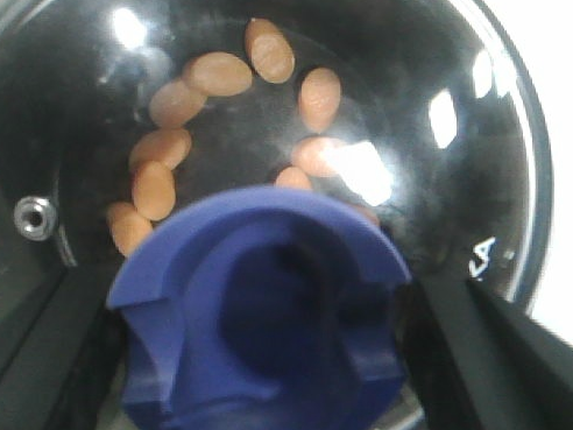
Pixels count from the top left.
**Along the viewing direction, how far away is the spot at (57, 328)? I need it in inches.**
3.5 inches

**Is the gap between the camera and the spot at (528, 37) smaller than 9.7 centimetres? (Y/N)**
N

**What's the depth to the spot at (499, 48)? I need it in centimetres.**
17.1 centimetres

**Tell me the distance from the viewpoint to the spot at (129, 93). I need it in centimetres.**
22.0 centimetres

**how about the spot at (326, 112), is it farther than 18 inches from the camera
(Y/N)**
N

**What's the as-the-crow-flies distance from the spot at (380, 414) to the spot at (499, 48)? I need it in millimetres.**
118 millimetres

